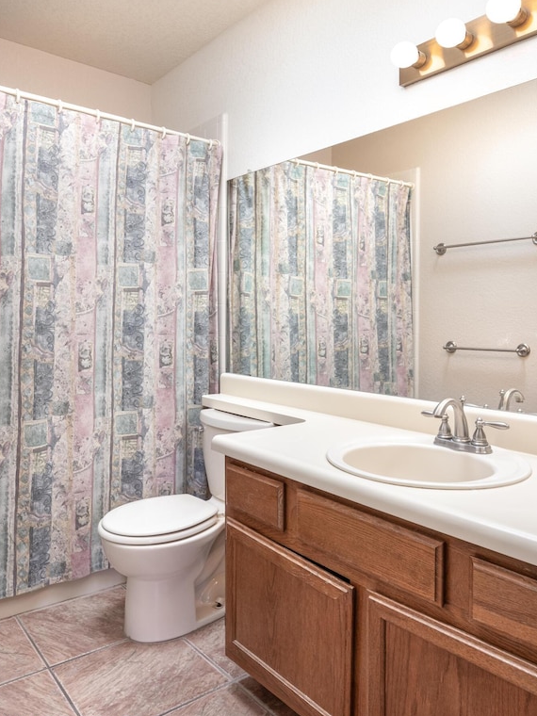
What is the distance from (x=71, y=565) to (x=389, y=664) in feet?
5.02

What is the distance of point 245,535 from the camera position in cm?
160

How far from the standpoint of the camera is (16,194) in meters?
2.08

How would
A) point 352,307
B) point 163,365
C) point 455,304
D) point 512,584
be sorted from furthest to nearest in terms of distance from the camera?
point 163,365
point 352,307
point 455,304
point 512,584

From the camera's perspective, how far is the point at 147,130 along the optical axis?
93.3 inches

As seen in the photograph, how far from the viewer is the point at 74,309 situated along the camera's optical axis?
2.22m

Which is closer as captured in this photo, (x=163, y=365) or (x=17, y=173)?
(x=17, y=173)

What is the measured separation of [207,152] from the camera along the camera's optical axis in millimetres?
2566

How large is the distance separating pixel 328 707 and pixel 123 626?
1.03 m

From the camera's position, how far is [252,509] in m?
1.56

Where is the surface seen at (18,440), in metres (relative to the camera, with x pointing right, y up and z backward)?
(-0.95, -0.31, -2.11)

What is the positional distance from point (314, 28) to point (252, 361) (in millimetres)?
1346

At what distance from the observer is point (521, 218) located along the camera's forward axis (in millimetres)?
1499

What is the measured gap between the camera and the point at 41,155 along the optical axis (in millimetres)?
2128

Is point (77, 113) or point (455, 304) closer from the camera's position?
point (455, 304)

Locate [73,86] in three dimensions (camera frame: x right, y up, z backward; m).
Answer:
(-1.02, 1.43, -2.94)

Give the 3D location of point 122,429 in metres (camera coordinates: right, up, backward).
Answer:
(-0.62, -0.30, -2.36)

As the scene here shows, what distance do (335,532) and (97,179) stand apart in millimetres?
1706

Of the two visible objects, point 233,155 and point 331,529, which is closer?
point 331,529

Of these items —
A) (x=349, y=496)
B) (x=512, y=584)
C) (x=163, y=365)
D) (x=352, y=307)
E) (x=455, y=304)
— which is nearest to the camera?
(x=512, y=584)

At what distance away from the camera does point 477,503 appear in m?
1.07

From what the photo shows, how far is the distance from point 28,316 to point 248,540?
1205 millimetres

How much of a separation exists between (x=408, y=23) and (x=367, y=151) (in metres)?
0.40
